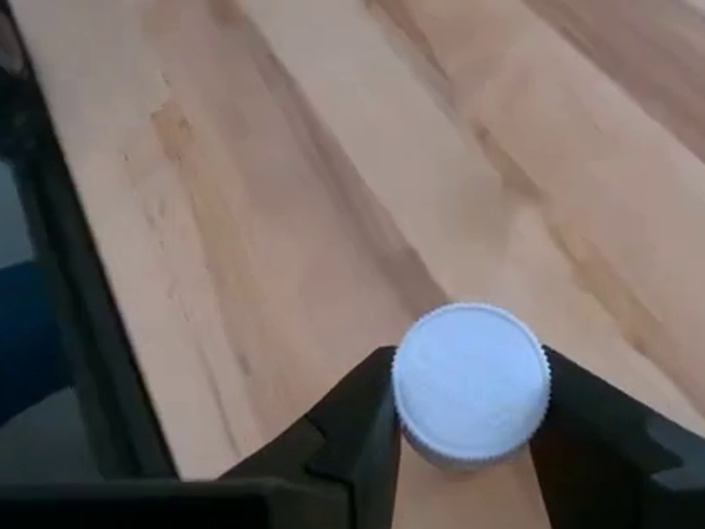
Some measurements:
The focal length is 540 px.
The width of the white cap is 2.6 centimetres.
